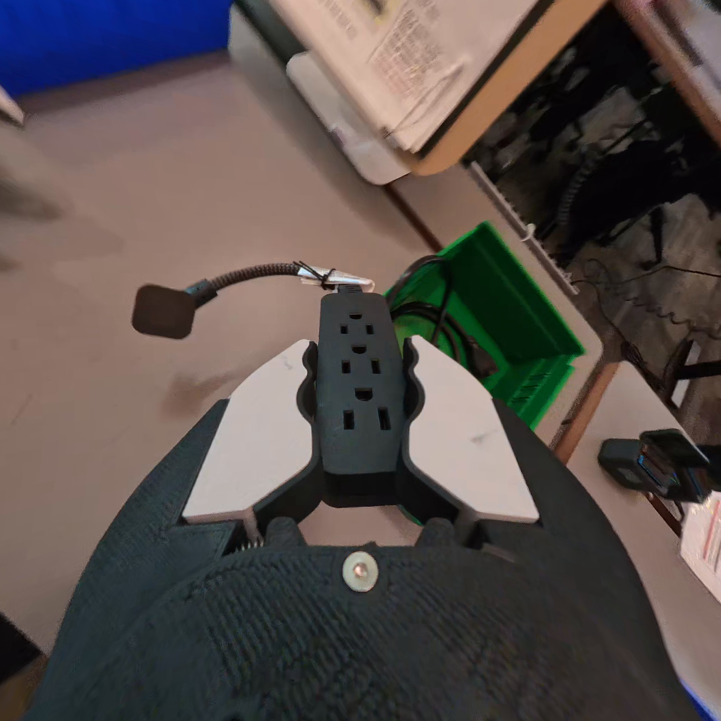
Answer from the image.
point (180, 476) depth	6.9 centimeters
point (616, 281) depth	181.9 centimeters
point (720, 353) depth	205.7 centimeters
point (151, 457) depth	29.0 centimeters
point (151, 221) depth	33.6 centimeters
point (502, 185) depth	164.3 centimeters
